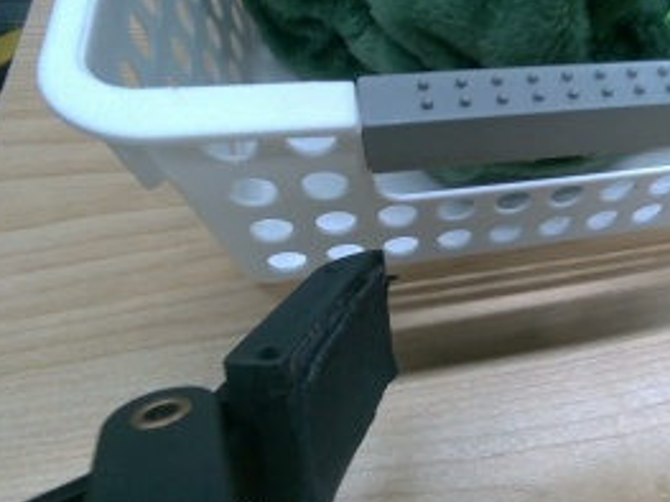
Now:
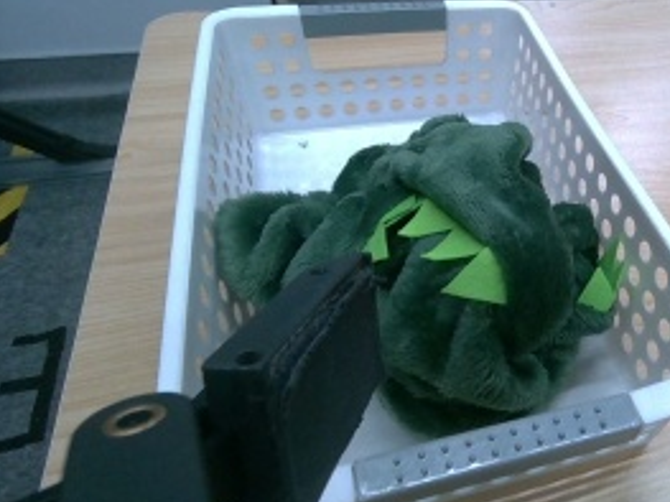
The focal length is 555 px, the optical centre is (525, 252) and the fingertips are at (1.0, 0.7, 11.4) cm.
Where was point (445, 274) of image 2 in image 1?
out of view
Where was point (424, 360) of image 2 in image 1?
[465, 8]
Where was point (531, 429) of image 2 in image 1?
[625, 75]
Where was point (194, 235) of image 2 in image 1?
out of view
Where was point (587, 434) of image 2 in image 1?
out of view
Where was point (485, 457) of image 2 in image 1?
[558, 98]
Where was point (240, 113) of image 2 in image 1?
out of view
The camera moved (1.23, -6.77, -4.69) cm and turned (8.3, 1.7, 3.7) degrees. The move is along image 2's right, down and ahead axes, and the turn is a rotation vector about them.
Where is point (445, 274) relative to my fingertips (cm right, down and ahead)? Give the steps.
Match in image 1: out of view, so can't triangulate
Depth by eye ≈ 17.1 cm
Right of the camera = (x − centre x) × depth / focal length = (445 − 525) × 17.1 / 555 = -2.5 cm
Down from the camera = (y − centre y) × depth / focal length = (274 − 252) × 17.1 / 555 = 0.7 cm
From the fingertips = (right, down, depth) − fingertips = (-2.5, 0.7, 17.1) − (1.0, 0.7, 11.4) = (-3.5, 0.0, 5.7) cm
Between the fingers? no
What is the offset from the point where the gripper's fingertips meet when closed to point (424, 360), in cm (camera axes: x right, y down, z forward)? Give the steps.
Match in image 1: (465, 8)
Lens distortion: small
With the camera's turn undone = (465, 8) rotated by (-8.3, -1.7, -3.7) degrees = (439, 103)
Disparity in y = 103 − 360 = -257 px
Pixels from centre = 103 − 252 = -149 px
Depth = (focal length × move down − pixels from centre × move ahead) / disparity = (555 × (-6.77) − (-149) × (-4.69)) / (-257) = (-3757.35 − 698.81) / (-257) = -4456.16 / (-257) = 17.3 cm
Right of the camera = (x − centre x) × depth / focal length = (424 − 525) × 17.3 / 555 = -3.1 cm
Down from the camera = (y − centre y) × depth / focal length = (360 − 252) × 17.3 / 555 = 3.4 cm
From the fingertips = (right, down, depth) − fingertips = (-3.1, 3.4, 17.3) − (1.0, 0.7, 11.4) = (-4.1, 2.7, 5.9) cm
Between the fingers? no
